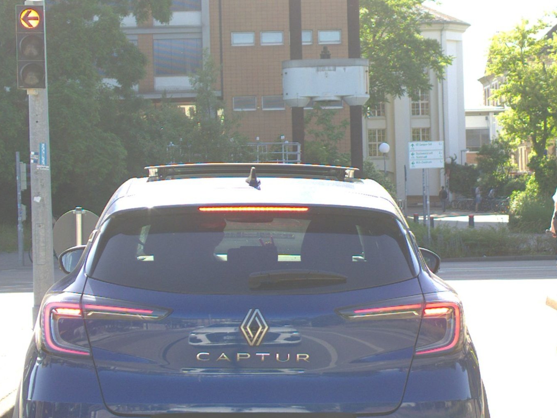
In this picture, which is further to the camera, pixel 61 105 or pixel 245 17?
pixel 245 17

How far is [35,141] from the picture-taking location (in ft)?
174

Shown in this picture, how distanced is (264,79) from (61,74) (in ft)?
89.2

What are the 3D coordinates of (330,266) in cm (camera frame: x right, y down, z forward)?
(18, 20, 492)

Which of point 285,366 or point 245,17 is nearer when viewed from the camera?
point 285,366

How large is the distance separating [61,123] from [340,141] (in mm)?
17904

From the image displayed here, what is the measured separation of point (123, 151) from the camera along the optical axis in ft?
177

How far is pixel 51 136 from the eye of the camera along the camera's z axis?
53.3m

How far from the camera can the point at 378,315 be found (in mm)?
4913

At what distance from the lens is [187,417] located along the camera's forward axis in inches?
191

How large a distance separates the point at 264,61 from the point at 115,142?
26.7m

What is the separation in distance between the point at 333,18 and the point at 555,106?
13344mm

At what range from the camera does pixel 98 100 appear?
174 ft

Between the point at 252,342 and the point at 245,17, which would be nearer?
the point at 252,342

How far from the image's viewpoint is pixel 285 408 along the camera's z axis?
16.0 feet

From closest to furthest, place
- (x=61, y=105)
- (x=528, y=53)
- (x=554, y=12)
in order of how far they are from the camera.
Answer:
(x=61, y=105) → (x=554, y=12) → (x=528, y=53)

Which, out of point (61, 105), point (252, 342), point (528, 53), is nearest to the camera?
point (252, 342)

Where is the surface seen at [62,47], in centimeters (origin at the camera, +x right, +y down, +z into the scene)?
(-831, -618, 5454)

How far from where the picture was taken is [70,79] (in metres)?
55.8

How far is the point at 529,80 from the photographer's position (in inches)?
2984

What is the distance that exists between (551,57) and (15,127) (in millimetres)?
36892

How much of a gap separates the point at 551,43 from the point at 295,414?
2663 inches

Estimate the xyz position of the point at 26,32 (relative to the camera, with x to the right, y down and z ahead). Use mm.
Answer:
(-9216, -6410, 51859)
